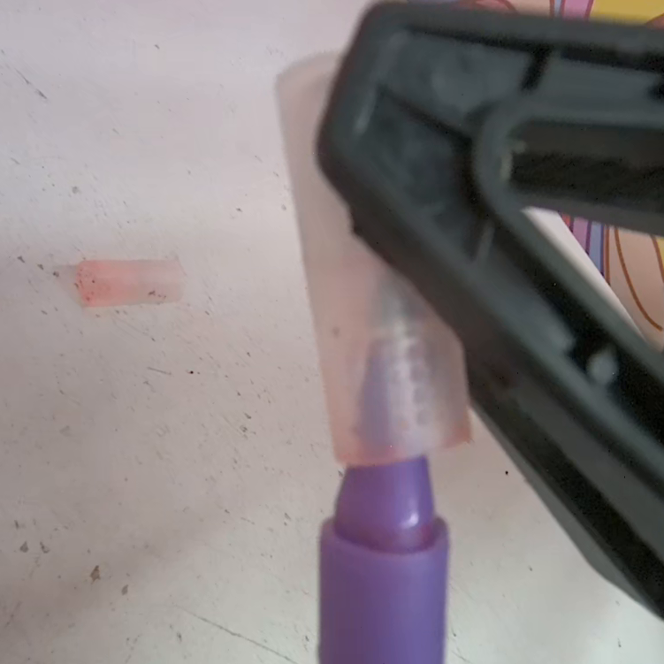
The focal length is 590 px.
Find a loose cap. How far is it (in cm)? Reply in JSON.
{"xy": [126, 282], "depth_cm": 21.6}
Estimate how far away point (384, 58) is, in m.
0.05
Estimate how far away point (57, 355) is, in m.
0.20
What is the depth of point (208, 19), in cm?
35.3
